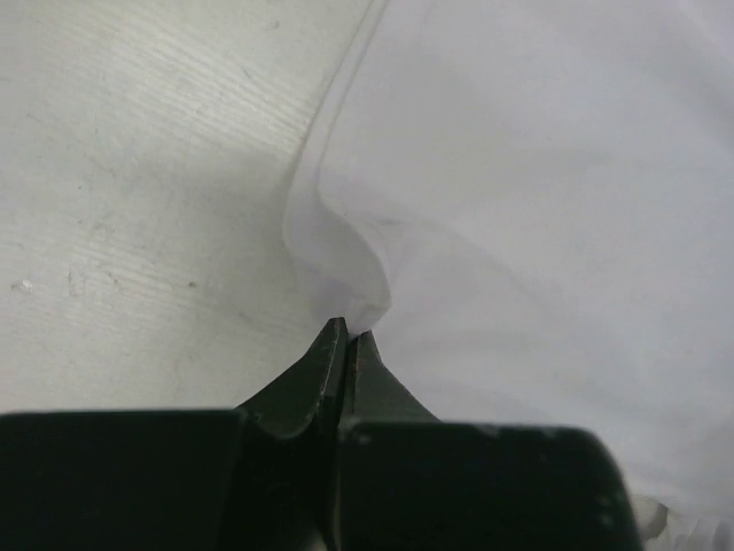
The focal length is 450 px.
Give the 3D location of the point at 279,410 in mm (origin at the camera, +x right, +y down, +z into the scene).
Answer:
(-15, 22, 77)

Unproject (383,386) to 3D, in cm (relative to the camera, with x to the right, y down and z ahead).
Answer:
(0.4, 2.1, 9.1)

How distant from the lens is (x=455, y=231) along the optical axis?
23.9 cm

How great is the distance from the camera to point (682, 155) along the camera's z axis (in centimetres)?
26.4

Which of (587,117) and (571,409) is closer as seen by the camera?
(587,117)

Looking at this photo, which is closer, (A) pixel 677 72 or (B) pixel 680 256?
(A) pixel 677 72

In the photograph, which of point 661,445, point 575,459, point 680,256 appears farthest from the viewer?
point 661,445

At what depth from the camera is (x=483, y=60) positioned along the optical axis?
22.2 centimetres

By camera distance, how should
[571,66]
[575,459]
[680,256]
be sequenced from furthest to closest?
[680,256], [571,66], [575,459]

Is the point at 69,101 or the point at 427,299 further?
the point at 427,299

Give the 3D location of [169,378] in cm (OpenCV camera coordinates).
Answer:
(-9.7, 4.9, 22.4)

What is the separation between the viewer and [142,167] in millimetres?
198

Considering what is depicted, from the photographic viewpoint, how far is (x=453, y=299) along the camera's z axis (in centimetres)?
24.8

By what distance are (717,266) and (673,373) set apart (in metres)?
0.076

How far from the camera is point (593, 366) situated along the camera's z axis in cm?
28.5

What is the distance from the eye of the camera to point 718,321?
0.305 meters

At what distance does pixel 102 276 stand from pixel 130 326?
0.088 feet

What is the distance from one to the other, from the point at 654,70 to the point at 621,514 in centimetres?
29.1

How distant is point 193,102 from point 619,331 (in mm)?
276

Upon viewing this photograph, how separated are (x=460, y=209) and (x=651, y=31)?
0.142m

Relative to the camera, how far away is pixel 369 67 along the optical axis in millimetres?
211

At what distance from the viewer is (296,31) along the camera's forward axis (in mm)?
200

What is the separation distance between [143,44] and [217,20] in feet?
0.106
